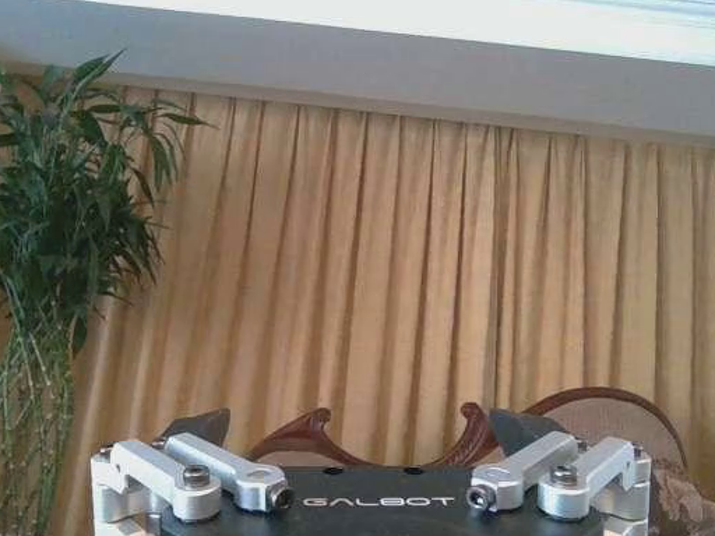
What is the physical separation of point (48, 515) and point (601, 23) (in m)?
2.560

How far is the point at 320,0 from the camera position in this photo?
1.987 metres

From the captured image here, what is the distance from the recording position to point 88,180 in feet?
6.265

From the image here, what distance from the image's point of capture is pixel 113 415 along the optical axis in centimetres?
239.2

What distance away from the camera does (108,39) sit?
2210 millimetres

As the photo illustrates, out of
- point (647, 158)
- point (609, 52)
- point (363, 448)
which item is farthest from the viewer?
point (647, 158)

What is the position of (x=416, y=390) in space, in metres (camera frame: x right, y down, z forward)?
(0.269, 0.560, 2.509)

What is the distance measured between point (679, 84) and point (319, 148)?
151.9 cm

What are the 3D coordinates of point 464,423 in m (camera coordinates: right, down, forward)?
(0.467, 0.685, 2.408)

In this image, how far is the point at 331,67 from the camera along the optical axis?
90.35 inches

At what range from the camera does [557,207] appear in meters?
2.758

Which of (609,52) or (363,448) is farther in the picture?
(363,448)

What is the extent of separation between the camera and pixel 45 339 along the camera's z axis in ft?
5.888

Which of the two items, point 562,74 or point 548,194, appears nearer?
point 562,74

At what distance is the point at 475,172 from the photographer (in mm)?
2715

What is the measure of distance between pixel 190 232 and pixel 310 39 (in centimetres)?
105.0

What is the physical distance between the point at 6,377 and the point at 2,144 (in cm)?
80.5

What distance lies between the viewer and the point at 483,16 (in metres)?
2.008

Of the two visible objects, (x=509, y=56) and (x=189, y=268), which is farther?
(x=189, y=268)

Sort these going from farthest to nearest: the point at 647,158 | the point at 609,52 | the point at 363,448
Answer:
the point at 647,158 → the point at 363,448 → the point at 609,52

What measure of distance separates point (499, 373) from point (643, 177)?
123.1 cm

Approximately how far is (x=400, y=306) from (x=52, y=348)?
57.31 inches

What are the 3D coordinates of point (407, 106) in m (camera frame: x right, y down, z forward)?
(0.231, -0.762, 2.649)
